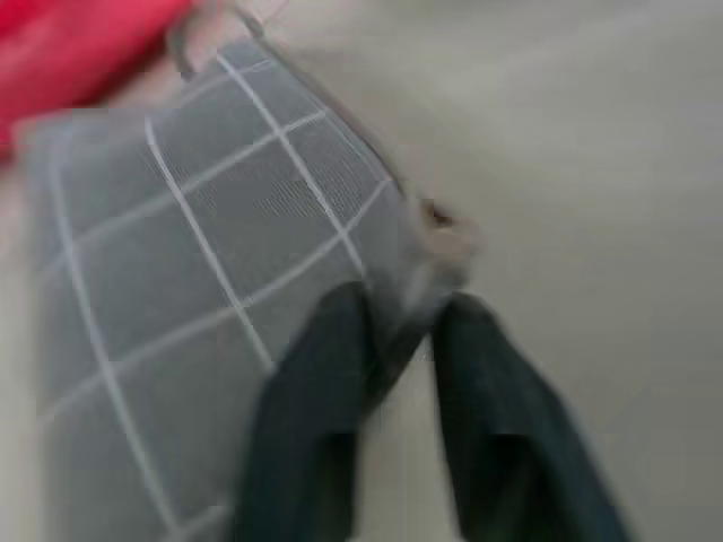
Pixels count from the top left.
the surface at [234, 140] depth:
0.130 meters.
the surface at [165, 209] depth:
0.127 meters.
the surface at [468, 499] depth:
0.068 meters.
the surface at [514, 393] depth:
0.064 meters.
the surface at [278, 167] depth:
0.121 meters.
